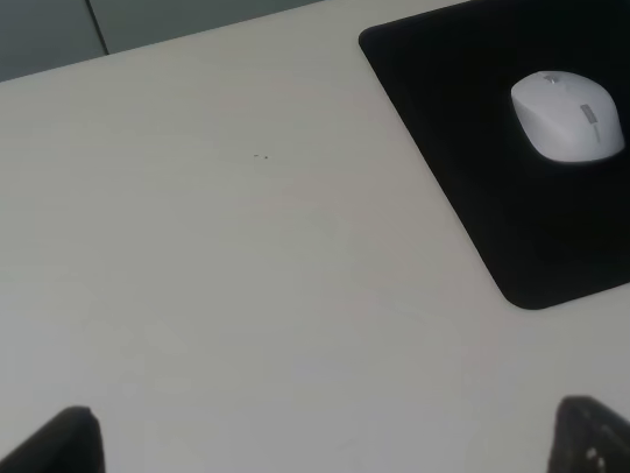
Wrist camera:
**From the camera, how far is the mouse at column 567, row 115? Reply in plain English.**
Close to 496 millimeters.

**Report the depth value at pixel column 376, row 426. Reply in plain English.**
Pixel column 376, row 426 sits about 397 millimeters away.

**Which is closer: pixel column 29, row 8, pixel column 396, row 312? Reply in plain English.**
Pixel column 396, row 312, it seems.

